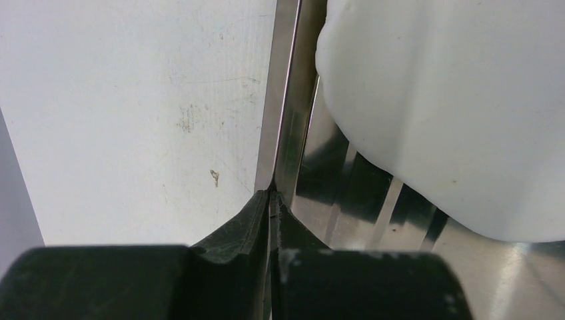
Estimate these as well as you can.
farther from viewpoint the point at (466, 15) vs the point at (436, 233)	point at (436, 233)
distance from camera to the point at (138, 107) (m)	0.193
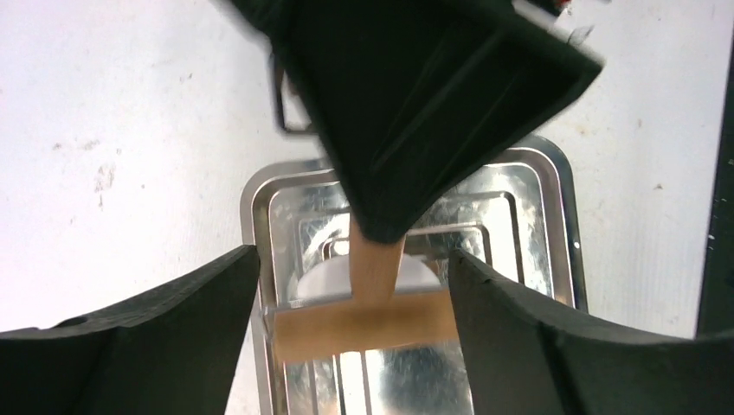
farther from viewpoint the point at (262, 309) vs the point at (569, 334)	point at (262, 309)
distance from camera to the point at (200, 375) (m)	0.099
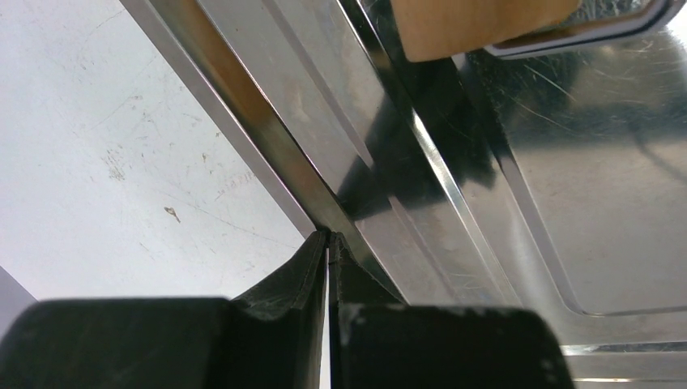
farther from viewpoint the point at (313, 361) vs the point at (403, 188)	point at (403, 188)
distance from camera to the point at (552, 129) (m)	0.104
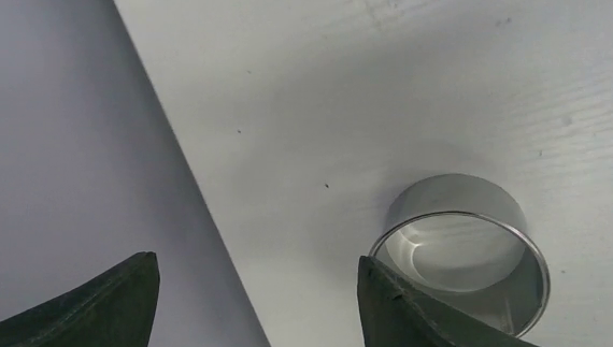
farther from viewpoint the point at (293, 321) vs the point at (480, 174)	point at (293, 321)
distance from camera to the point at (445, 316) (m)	0.093
